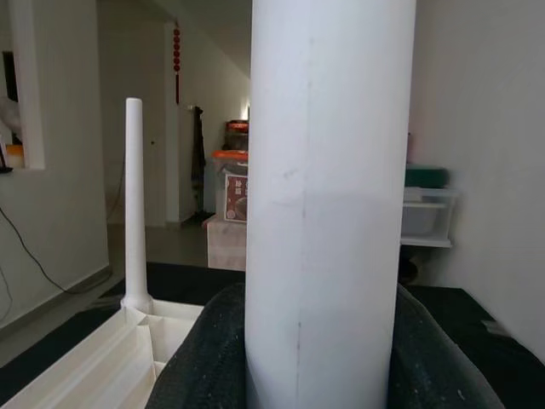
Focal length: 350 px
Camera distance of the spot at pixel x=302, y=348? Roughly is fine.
~6 centimetres
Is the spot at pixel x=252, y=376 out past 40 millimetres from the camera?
Yep
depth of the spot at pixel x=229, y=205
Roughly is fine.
~134 centimetres
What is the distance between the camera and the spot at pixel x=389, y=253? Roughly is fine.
~6 centimetres
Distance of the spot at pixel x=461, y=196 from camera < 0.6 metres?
Nope
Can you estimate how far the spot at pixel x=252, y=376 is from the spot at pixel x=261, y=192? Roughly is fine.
~4 centimetres
